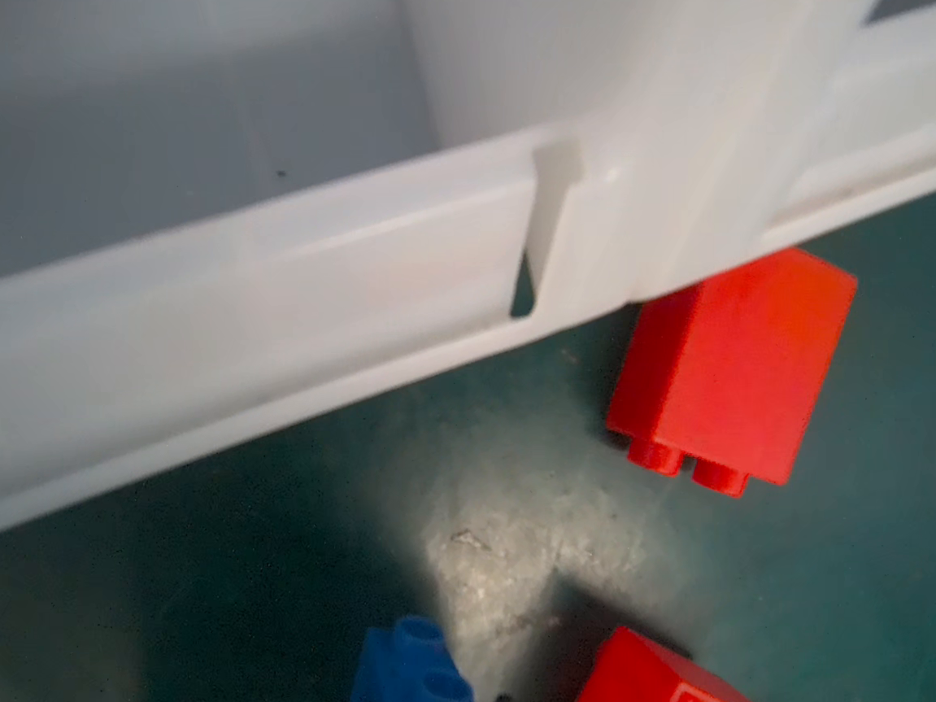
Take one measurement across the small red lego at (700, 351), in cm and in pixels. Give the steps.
Physical size ≈ 3.6 cm
Edge pixels: (635, 328), (819, 394)
Size in pixels = √((819 − 635)² + (394 − 328)²) = 195 px
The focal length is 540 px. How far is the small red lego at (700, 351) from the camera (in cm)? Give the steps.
Depth = focal length × physical size / size in pixels = 540 × 3.6 / 195 = 10.0 cm
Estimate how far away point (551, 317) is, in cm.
6.7
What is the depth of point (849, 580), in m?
0.132
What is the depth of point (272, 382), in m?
0.060
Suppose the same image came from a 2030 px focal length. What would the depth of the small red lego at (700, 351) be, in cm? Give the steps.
Depth = focal length × physical size / size in pixels = 2030 × 3.6 / 195 = 37.5 cm
